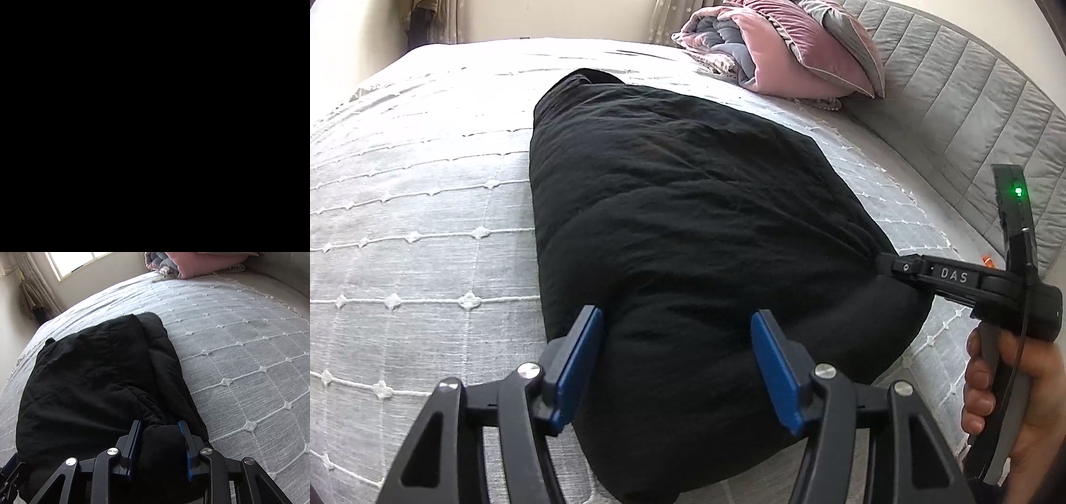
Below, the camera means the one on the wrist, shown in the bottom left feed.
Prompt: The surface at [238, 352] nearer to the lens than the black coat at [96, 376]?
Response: no

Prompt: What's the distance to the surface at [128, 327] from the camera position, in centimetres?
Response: That's 19 centimetres.

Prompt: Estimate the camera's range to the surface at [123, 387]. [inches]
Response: Roughly 5 inches.

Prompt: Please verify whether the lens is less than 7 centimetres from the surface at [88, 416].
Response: no

